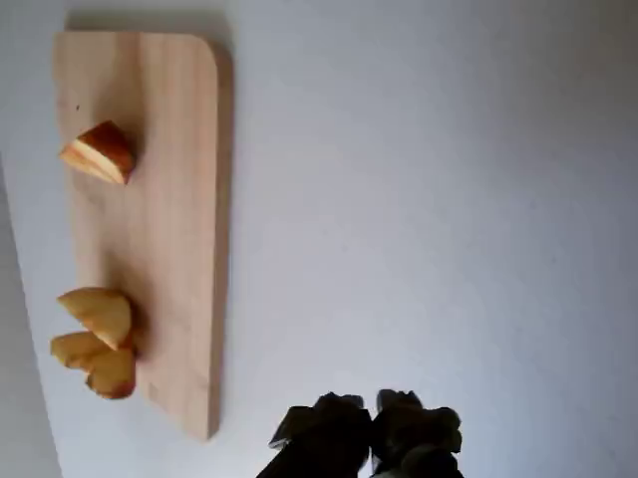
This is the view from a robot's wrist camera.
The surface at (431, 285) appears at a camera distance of 12.6 cm.
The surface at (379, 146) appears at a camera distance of 12.2 cm.
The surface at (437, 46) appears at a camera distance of 10.4 cm.
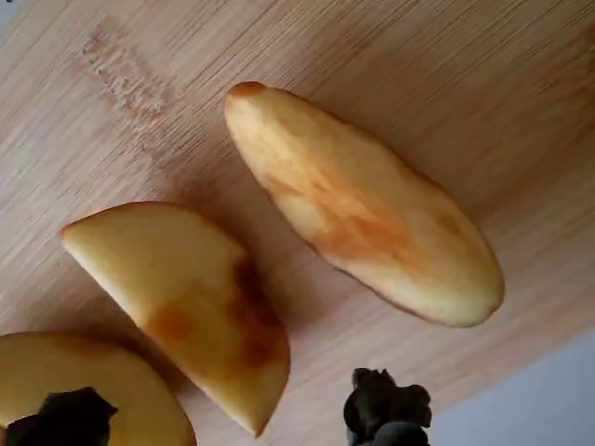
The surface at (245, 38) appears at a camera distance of 10.8 cm.
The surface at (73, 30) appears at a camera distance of 11.2 cm.
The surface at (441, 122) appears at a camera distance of 11.0 cm.
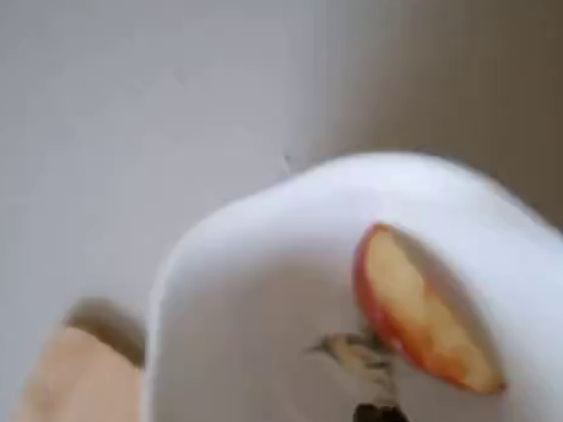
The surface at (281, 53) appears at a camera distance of 19.4 cm.
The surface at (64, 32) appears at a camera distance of 21.8 cm.
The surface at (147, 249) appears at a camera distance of 20.7 cm.
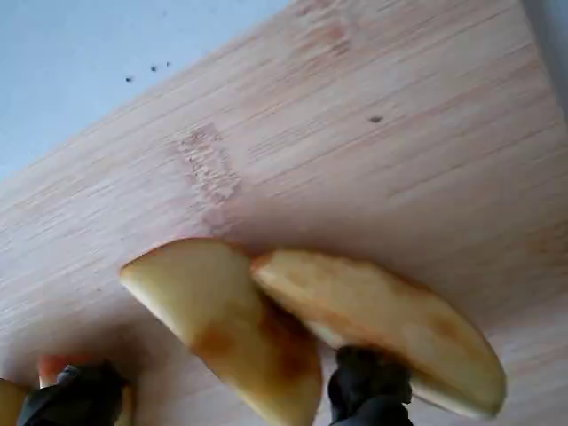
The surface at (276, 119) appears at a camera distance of 11.6 cm.
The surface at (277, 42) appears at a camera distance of 11.1 cm.
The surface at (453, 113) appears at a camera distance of 10.8 cm.
